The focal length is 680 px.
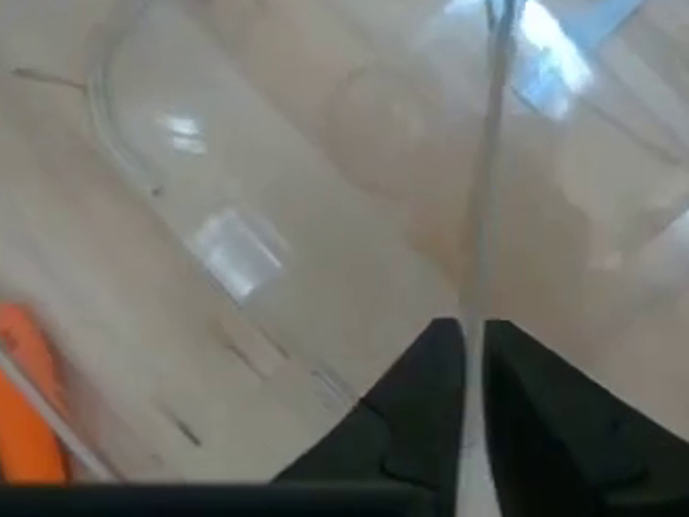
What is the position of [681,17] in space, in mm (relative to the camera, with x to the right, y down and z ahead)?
(78, -56, 148)

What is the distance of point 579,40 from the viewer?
0.15 metres

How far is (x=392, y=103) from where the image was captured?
16.6cm

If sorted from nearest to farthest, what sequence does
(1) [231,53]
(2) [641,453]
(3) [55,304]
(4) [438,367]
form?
(2) [641,453] → (4) [438,367] → (1) [231,53] → (3) [55,304]

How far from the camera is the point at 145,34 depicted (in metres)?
0.18

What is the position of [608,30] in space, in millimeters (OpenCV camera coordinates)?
(62, -54, 152)

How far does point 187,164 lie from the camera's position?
7.09 inches

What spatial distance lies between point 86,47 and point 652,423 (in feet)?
0.55

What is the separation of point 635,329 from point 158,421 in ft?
0.42

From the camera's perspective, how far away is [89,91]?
0.18 m

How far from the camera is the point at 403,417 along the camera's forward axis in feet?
0.23

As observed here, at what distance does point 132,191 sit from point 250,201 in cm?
3.2

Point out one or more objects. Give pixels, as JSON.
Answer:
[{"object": "thin clear-teal utensil", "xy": [503, 40]}]

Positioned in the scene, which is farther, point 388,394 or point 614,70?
point 614,70

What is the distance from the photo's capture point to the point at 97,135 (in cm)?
18.4

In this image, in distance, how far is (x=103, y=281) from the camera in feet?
0.62

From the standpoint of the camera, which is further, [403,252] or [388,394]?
[403,252]

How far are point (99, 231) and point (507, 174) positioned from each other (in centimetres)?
10.9
